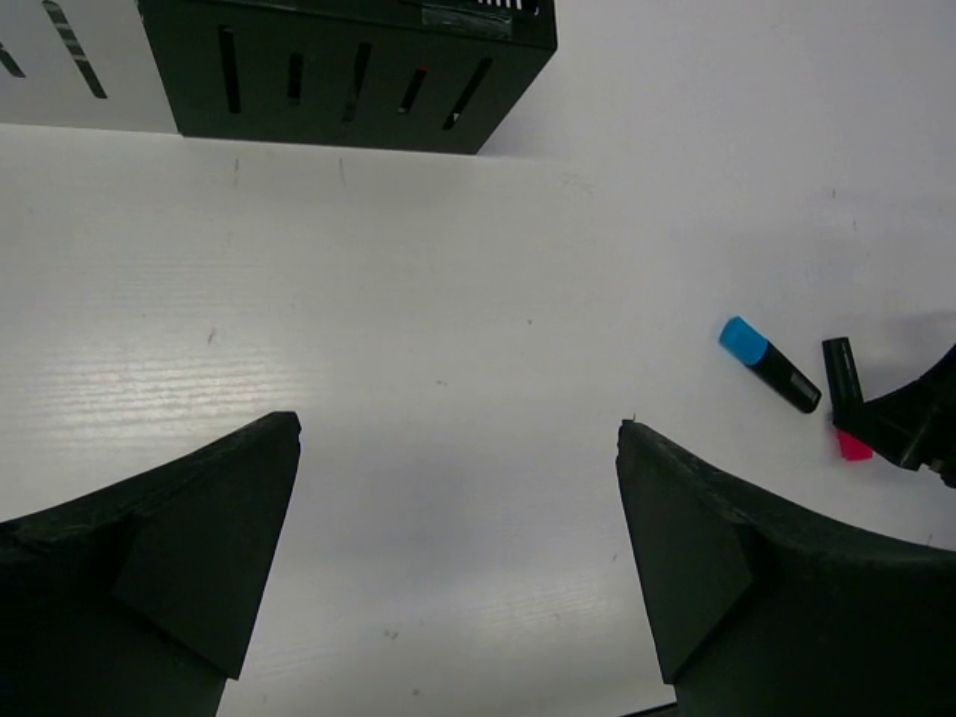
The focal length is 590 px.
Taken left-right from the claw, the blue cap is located 0.21 m to the right.
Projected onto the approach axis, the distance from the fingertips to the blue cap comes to 0.23 m.
